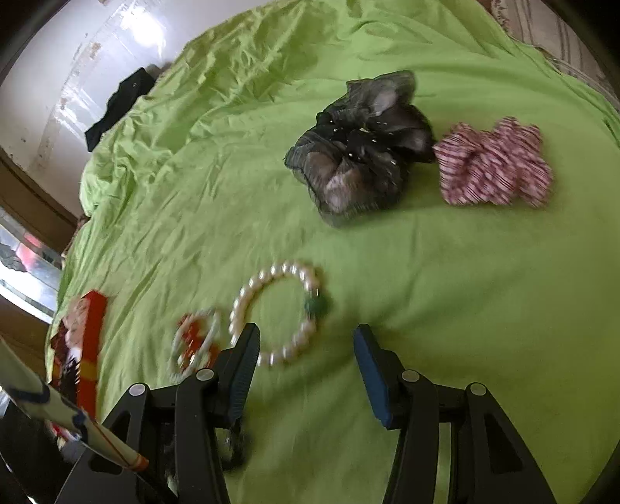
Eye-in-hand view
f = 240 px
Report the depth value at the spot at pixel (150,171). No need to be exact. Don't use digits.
Three hundred ninety-eight millimetres.
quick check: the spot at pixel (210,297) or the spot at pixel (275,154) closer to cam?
The spot at pixel (210,297).
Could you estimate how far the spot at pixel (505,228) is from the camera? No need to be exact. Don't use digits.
Ninety-five millimetres.
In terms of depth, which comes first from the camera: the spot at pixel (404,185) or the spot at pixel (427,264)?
The spot at pixel (427,264).
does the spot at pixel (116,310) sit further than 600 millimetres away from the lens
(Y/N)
N.
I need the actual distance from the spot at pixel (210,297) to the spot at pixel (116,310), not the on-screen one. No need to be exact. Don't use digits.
One hundred ninety-nine millimetres.
